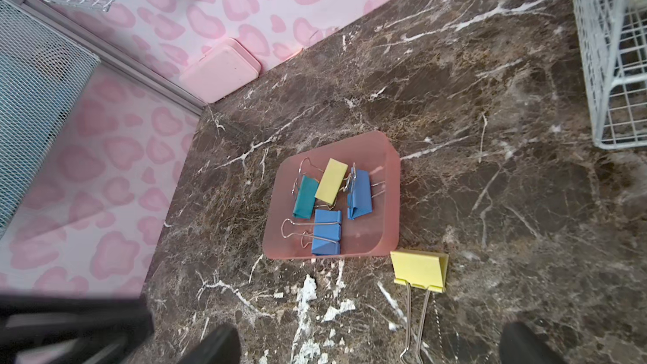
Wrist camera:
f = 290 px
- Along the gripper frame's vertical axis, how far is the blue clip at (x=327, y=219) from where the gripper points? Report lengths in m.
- down by 0.11 m
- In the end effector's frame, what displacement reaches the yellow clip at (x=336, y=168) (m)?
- left by 0.04 m, down by 0.07 m, forward by 0.27 m
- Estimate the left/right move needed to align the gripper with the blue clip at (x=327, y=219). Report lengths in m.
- left by 0.05 m
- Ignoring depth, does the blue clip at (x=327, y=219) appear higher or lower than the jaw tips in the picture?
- higher
